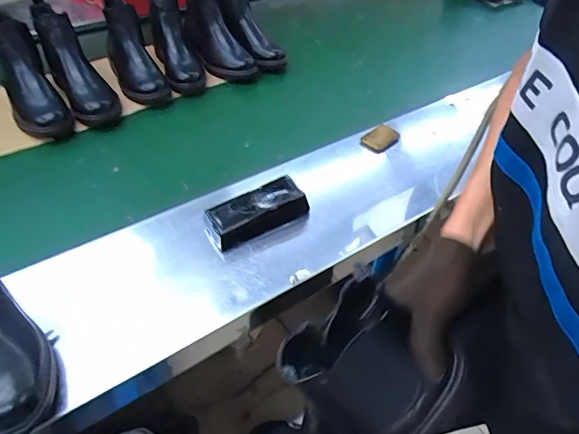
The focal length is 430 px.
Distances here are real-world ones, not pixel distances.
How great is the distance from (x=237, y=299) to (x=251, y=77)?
23.95 inches

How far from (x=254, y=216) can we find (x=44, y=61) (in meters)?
0.69

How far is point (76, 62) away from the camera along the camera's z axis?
85.2 centimetres

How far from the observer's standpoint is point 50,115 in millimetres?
820

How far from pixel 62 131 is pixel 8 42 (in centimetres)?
17.2

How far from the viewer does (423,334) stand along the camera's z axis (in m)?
0.34

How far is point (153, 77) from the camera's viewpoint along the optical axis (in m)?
0.91

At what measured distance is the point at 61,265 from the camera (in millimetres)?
630

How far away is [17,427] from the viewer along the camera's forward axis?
0.43 m

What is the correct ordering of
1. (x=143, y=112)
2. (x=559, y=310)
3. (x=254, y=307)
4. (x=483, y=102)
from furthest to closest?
(x=483, y=102) > (x=143, y=112) > (x=254, y=307) > (x=559, y=310)

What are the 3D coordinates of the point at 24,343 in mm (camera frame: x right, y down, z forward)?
(-296, 142, 491)

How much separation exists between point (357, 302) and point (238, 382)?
93.3cm

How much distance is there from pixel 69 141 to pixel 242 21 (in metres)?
0.47

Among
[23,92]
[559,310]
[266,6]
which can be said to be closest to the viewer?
[559,310]

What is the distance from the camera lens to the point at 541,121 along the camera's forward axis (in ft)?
0.91

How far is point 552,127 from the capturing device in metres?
0.27

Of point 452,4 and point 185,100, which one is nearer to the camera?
point 185,100

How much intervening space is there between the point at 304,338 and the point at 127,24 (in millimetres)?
818

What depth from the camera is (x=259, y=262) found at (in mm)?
636

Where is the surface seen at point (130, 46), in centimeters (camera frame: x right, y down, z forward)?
(-31.2, -33.6, 87.1)

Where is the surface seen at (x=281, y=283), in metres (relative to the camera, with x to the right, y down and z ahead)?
(-0.011, 0.095, 0.614)

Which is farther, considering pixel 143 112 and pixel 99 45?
pixel 99 45
